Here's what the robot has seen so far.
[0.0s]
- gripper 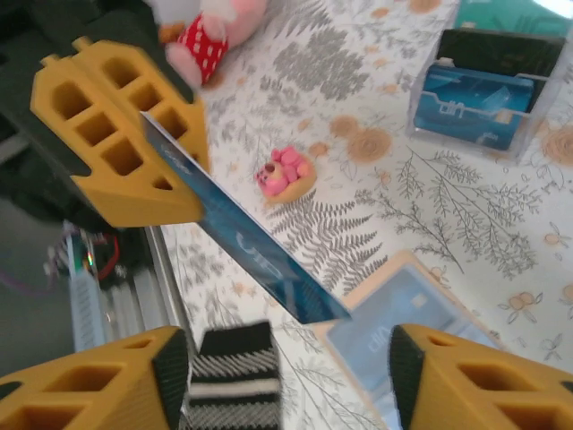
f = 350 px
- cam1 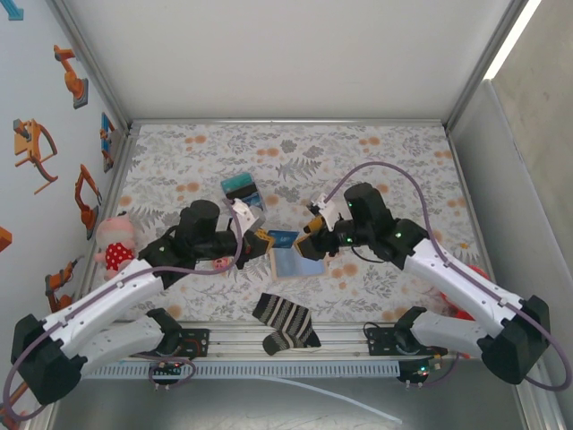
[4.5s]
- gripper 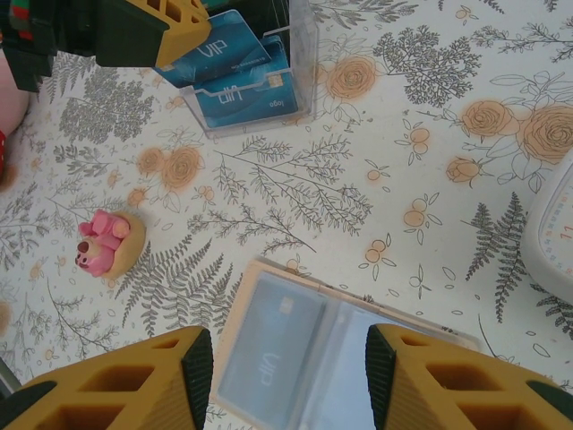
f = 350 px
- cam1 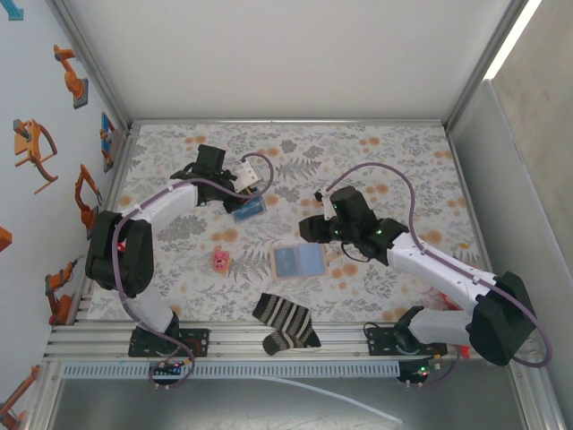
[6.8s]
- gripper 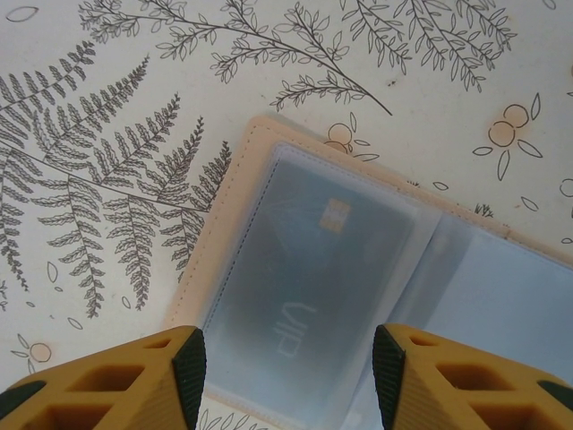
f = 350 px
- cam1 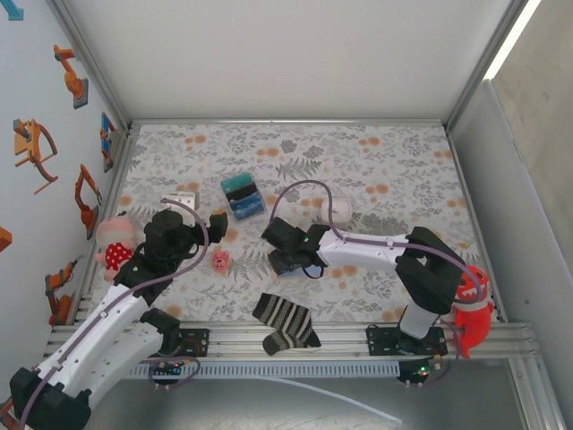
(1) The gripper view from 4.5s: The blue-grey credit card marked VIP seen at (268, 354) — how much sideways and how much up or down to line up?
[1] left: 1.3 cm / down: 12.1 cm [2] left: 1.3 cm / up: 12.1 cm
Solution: 1
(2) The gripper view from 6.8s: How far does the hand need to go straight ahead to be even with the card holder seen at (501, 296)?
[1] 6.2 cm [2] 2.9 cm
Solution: 2
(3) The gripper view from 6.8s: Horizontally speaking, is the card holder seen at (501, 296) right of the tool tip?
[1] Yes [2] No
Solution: 1
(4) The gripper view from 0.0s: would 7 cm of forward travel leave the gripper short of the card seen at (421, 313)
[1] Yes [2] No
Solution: 1
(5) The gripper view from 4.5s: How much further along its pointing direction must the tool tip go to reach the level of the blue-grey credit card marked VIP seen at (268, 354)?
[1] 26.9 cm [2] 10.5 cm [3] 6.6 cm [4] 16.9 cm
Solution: 2
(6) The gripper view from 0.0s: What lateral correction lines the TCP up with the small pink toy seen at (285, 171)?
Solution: left: 0.3 cm
